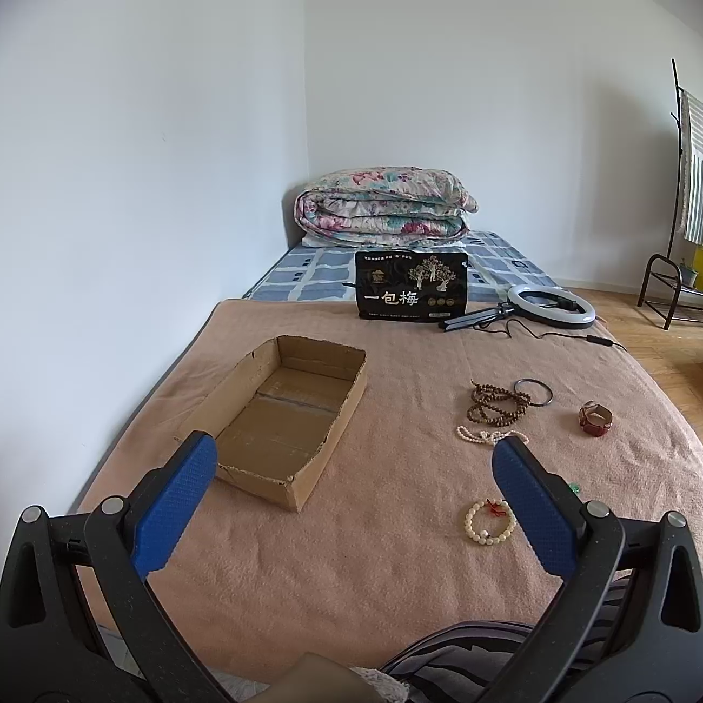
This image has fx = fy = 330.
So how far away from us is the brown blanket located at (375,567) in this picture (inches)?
10.7 in

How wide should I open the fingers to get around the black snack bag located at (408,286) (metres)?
0.148 m

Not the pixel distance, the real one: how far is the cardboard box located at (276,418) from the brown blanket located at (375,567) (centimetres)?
25.2 cm

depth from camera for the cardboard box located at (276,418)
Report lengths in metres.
0.456 m

